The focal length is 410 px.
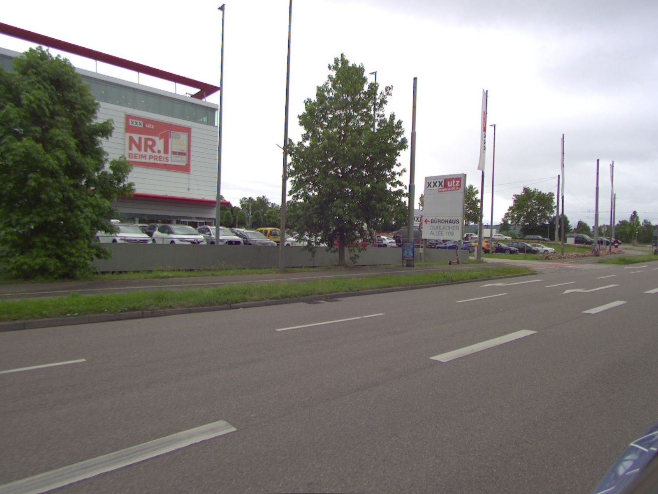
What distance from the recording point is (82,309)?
7.81m

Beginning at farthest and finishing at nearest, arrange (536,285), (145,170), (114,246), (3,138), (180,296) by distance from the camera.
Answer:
(145,170) → (114,246) → (536,285) → (3,138) → (180,296)

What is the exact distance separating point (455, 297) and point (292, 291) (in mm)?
4724

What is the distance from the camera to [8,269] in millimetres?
10947

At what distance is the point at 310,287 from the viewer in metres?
11.7

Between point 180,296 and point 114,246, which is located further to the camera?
point 114,246

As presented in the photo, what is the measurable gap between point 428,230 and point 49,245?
22.8 metres

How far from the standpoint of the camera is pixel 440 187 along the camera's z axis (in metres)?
27.9

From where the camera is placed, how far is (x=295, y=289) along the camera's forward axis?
11554 millimetres

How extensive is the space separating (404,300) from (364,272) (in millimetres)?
6245

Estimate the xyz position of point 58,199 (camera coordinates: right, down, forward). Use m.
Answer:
(-7.72, -1.29, 11.36)

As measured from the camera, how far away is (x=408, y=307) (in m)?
9.97

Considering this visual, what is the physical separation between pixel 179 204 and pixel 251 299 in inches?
2699

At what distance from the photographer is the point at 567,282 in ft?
54.1

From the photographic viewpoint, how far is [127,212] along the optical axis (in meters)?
67.5

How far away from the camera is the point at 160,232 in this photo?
23.4 metres

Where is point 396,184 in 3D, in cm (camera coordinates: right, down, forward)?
(367, -332, 2248)

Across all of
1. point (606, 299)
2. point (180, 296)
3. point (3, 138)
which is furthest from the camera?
point (606, 299)

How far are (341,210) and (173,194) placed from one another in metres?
62.4

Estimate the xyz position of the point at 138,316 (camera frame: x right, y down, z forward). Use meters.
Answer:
(-3.93, 1.38, 8.30)

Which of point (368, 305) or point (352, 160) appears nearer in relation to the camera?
point (368, 305)

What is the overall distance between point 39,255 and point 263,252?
1349cm

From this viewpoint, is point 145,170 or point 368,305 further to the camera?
point 145,170
